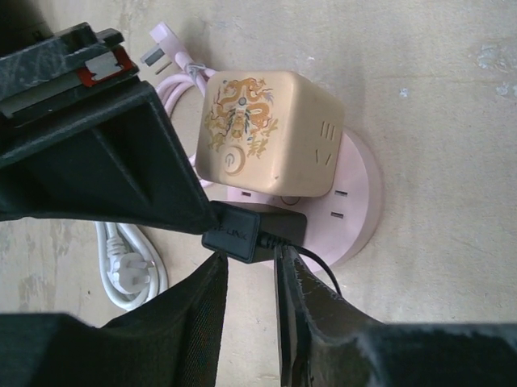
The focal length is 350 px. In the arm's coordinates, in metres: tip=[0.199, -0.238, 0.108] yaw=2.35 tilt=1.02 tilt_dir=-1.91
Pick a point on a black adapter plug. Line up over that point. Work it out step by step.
Black adapter plug: pixel (256, 226)
Going straight down, the gripper lands at: (327, 241)
Offset right in the picture ~ -0.009 m
Offset up in the picture ~ 0.011 m
Picture right, in the arm's axes = (cos(yaw), sin(yaw)) = (cos(2.35), sin(2.35)) = (-0.703, 0.711)
Picture up, in the arm's axes = (-sin(yaw), cos(yaw)) = (-0.711, -0.703)
Move = offset right * picture right + offset up * picture up = -0.009 * (-0.703, 0.711) + 0.011 * (-0.711, -0.703) = (-0.001, -0.014) m
New position = tip + move = (0.199, -0.238) + (-0.001, -0.014) = (0.198, -0.252) m
Distance to move = sqrt((-0.001)**2 + (-0.014)**2) = 0.014 m
Lined up to begin with (within 0.02 m)? 0.014 < 0.02, so yes
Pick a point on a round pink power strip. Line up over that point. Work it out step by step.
Round pink power strip: pixel (342, 213)
Going straight down, the gripper lands at: (327, 241)
Offset right in the picture ~ 0.009 m
Offset up in the picture ~ 0.016 m
Picture right, in the arm's axes = (cos(yaw), sin(yaw)) = (cos(2.35), sin(2.35)) = (-0.703, 0.711)
Picture up, in the arm's axes = (-sin(yaw), cos(yaw)) = (-0.711, -0.703)
Move = offset right * picture right + offset up * picture up = 0.009 * (-0.703, 0.711) + 0.016 * (-0.711, -0.703) = (-0.018, -0.005) m
New position = tip + move = (0.199, -0.238) + (-0.018, -0.005) = (0.181, -0.243) m
Distance to move = sqrt((-0.018)**2 + (-0.005)**2) = 0.019 m
Lined up to begin with (within 0.02 m)? 0.019 < 0.02, so yes
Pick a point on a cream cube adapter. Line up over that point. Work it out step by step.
Cream cube adapter: pixel (273, 117)
Going straight down, the gripper lands at: (327, 241)
Offset right in the picture ~ 0.003 m
Offset up in the picture ~ 0.060 m
Picture right, in the arm's axes = (cos(yaw), sin(yaw)) = (cos(2.35), sin(2.35)) = (-0.703, 0.711)
Picture up, in the arm's axes = (-sin(yaw), cos(yaw)) = (-0.711, -0.703)
Move = offset right * picture right + offset up * picture up = 0.003 * (-0.703, 0.711) + 0.060 * (-0.711, -0.703) = (-0.045, -0.040) m
New position = tip + move = (0.199, -0.238) + (-0.045, -0.040) = (0.154, -0.278) m
Distance to move = sqrt((-0.045)**2 + (-0.040)**2) = 0.060 m
Lined up to begin with (within 0.02 m)? 0.060 >= 0.02, so no
